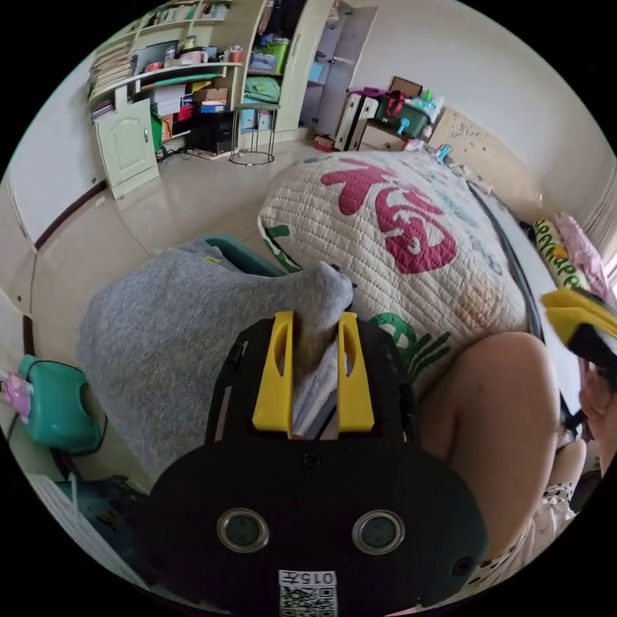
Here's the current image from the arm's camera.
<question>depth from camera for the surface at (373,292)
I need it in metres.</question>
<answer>From the lens, the surface at (373,292) is about 0.184 metres away.</answer>
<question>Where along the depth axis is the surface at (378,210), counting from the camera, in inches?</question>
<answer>The surface at (378,210) has a depth from the camera of 6.5 inches.</answer>
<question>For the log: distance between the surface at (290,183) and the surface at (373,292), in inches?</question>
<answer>The surface at (373,292) lies at a distance from the surface at (290,183) of about 5.9 inches.</answer>
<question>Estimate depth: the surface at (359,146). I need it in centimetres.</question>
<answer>Looking through the camera, the surface at (359,146) is about 138.6 centimetres away.</answer>
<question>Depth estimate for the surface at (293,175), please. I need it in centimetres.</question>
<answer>Measured from the camera, the surface at (293,175) is 18.6 centimetres away.</answer>
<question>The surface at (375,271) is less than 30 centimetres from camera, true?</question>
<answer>yes</answer>
